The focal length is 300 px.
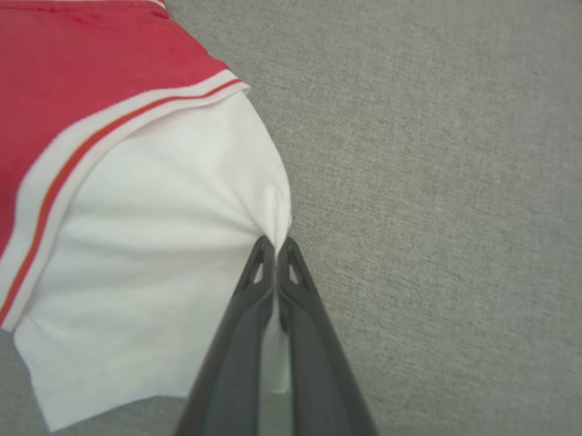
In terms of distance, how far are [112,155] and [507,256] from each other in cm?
18.7

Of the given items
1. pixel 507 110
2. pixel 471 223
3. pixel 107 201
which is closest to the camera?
pixel 107 201

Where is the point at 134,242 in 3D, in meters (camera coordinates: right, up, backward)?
(-0.065, -0.010, -0.118)

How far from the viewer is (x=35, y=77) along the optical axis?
5.13 inches

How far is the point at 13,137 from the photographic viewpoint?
0.12 metres

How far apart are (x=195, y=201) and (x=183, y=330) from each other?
53mm

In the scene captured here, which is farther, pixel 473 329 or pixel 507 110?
pixel 507 110

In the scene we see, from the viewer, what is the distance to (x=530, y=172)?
16.3cm

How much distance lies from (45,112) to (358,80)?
0.517 feet

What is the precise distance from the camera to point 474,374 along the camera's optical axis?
0.433 ft

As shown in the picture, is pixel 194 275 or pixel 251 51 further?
pixel 251 51

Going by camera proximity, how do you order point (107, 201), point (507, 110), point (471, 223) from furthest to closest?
1. point (507, 110)
2. point (471, 223)
3. point (107, 201)

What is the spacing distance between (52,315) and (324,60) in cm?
18.1

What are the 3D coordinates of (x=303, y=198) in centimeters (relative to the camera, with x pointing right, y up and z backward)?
(0.6, 0.9, -14.0)

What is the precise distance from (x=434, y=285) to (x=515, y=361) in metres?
0.05

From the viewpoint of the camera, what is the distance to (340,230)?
5.46 inches

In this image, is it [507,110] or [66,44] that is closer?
[66,44]

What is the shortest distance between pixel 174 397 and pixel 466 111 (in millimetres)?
200

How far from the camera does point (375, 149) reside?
0.501 ft

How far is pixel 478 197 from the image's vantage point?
0.15m

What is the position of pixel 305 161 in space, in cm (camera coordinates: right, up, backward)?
(0.7, 2.7, -14.5)

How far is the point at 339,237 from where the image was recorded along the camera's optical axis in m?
0.14

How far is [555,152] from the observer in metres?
0.17
